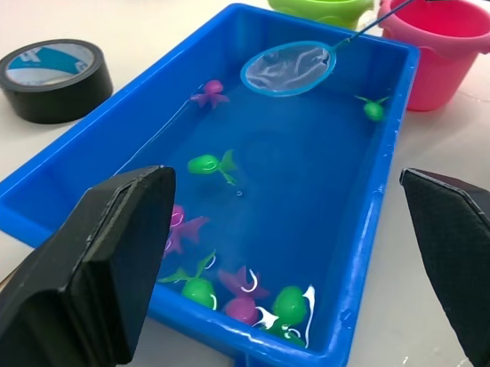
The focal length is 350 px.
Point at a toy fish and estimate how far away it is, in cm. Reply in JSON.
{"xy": [205, 163], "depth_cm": 28.5}
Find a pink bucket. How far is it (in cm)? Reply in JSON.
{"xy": [449, 41], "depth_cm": 31.0}
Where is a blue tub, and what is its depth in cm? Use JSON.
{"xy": [296, 221], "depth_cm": 26.2}
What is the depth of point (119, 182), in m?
0.076
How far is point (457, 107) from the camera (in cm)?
40.4
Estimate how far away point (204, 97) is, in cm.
34.1
